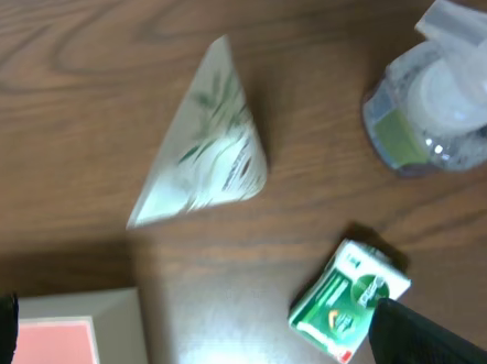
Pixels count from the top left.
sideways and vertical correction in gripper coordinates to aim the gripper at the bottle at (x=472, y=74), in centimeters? 11.9 right, then 5.5 up
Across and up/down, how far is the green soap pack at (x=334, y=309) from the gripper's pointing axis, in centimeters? 11.3 right, then 13.2 down
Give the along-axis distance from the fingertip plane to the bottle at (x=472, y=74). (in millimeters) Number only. 87
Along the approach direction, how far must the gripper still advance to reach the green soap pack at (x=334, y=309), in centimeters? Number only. 15.0
